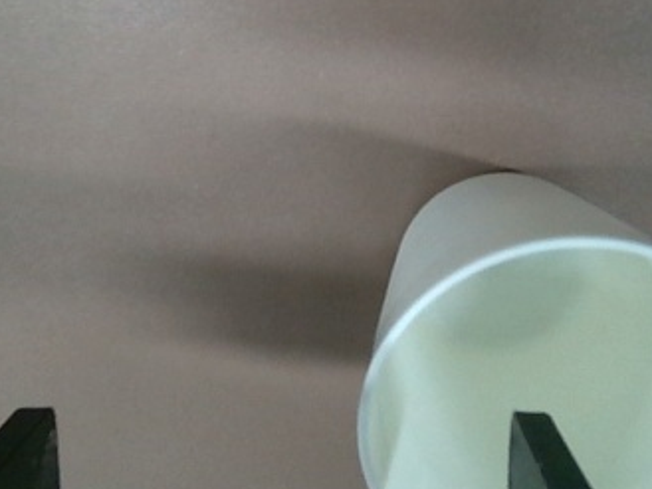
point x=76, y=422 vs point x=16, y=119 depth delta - 3 centimeters.
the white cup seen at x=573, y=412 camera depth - 20 centimeters.
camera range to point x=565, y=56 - 20 centimeters.
